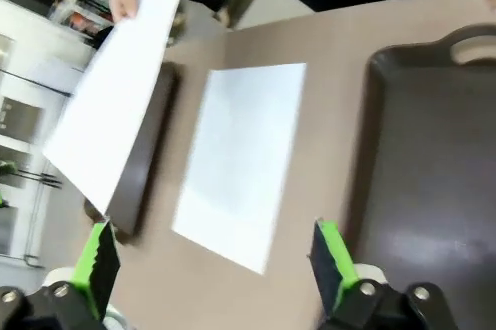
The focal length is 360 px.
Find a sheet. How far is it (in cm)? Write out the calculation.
Location: (228, 206)
Edges: (217, 253), (262, 67)
Apparent size = √((262 - 217)² + (253 - 67)²) = 191 px
True size ≈ 29.5 cm
Distance from the camera = focal length × true size / apparent size = 360 × 29.5 / 191 = 55.6 cm
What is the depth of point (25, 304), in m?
0.08
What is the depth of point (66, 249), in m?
3.13
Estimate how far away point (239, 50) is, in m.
0.62
